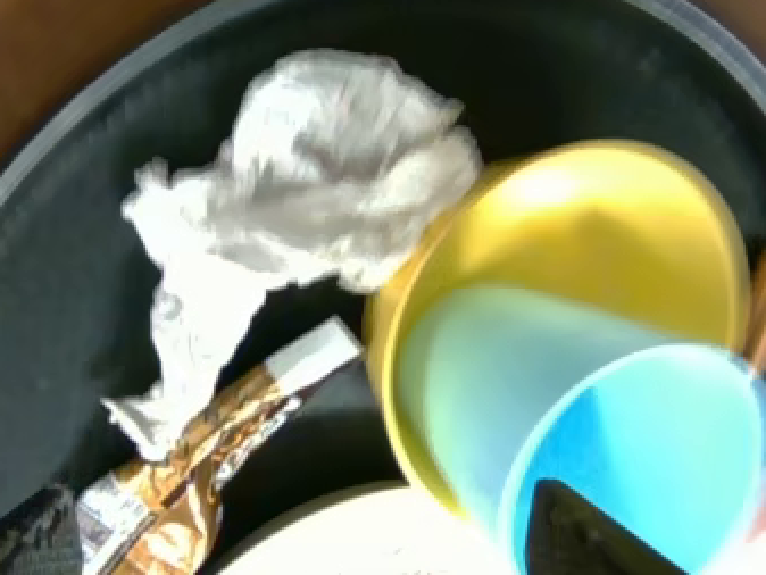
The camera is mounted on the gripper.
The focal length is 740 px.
**Question:** Is it false that the blue cup at pixel (x=551, y=389) sits left of the photo's centre?
**Answer:** yes

**Question:** Which of the image's two halves, right or left, should you print if you want the blue cup at pixel (x=551, y=389) in the print?
**Answer:** right

